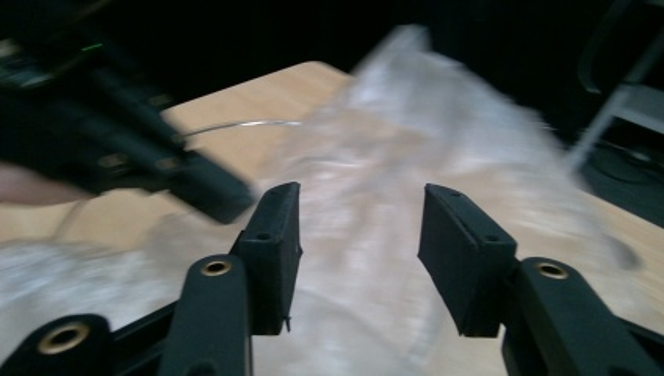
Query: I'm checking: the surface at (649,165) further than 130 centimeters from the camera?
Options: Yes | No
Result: Yes
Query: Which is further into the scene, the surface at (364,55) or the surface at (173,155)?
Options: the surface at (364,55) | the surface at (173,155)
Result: the surface at (364,55)
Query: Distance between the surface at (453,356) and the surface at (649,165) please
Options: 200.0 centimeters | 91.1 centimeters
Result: 200.0 centimeters
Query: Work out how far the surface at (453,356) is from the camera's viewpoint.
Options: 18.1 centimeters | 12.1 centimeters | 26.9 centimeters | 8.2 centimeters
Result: 26.9 centimeters
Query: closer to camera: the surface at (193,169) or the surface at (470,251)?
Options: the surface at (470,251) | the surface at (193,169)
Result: the surface at (470,251)
